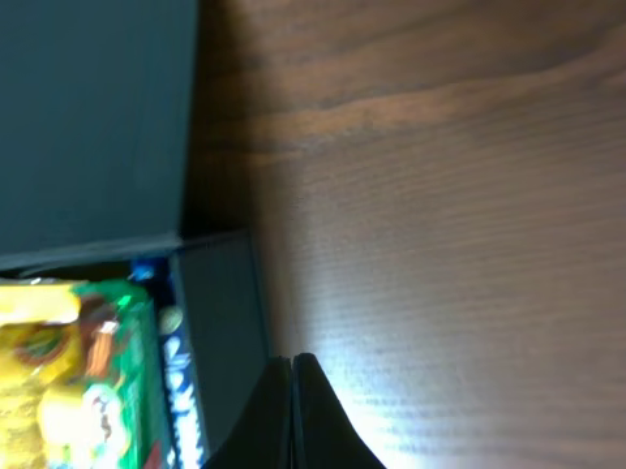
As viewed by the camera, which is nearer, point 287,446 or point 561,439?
point 287,446

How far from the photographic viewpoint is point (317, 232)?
0.225 meters

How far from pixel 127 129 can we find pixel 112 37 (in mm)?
62

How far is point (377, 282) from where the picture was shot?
8.71 inches

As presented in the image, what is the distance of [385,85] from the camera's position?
0.685ft

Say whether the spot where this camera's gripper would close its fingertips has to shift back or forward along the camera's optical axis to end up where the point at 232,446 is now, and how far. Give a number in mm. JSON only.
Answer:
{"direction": "back", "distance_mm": 35}

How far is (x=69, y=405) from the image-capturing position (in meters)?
0.190

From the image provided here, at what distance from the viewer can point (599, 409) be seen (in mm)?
207

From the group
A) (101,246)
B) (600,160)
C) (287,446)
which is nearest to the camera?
(287,446)

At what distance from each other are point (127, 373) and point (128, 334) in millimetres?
18

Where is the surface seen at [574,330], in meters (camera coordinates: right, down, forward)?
(0.122, 0.045, 0.205)

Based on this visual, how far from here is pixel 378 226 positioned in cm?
21.8

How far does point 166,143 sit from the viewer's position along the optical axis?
0.551ft

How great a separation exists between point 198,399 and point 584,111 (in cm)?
20.5

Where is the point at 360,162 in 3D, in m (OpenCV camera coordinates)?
(0.024, -0.037, 0.216)

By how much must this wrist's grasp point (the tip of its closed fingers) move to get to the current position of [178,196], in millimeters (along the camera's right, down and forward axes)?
(-45, -49, 64)

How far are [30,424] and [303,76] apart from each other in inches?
8.60

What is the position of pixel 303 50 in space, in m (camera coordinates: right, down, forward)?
(-0.005, -0.094, 0.215)

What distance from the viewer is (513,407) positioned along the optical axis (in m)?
0.215

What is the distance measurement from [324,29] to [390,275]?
0.129m

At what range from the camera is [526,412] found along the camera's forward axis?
214 millimetres

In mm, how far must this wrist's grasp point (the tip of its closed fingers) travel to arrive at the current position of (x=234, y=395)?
106

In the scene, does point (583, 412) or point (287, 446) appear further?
point (583, 412)

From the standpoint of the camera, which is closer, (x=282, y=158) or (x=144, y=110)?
(x=144, y=110)

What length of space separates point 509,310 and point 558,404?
0.167ft

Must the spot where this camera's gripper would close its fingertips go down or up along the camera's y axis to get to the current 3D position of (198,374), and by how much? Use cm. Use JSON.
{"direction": "down", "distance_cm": 2.1}

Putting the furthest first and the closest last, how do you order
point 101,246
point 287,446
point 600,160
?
point 600,160 → point 101,246 → point 287,446
